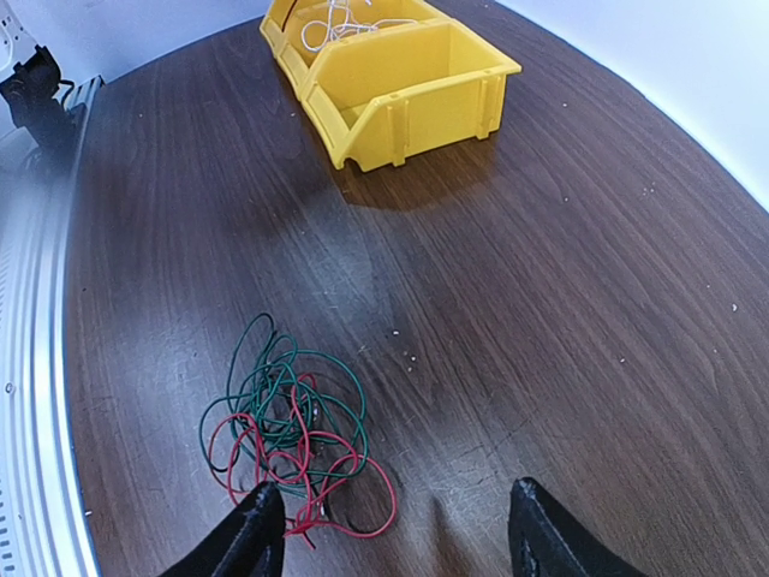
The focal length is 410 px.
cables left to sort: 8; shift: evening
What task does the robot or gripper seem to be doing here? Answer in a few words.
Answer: Probably sorting cables into bins
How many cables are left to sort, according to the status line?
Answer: 8 cables
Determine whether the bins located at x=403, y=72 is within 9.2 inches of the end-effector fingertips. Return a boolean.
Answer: false
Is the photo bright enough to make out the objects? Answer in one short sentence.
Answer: Yes, the scene is lit well enough to see the objects clearly.
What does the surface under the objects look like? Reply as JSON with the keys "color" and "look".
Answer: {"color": "dark brown", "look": "wood grain"}
